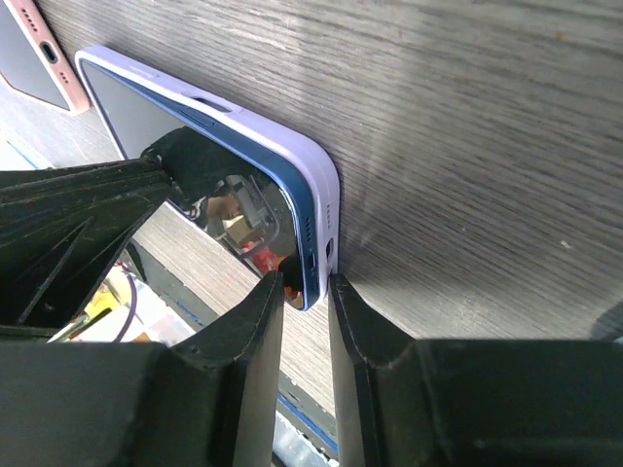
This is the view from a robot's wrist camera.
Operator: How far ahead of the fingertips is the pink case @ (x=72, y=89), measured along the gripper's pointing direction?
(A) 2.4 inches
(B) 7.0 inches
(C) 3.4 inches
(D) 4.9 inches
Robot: D
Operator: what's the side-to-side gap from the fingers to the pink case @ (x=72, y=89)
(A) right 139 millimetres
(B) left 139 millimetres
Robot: B
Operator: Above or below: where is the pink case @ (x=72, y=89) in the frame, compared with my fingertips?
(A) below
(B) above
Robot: B
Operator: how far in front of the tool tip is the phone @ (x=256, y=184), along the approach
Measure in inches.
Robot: 0.3 inches.
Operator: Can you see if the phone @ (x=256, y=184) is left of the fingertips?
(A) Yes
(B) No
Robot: A
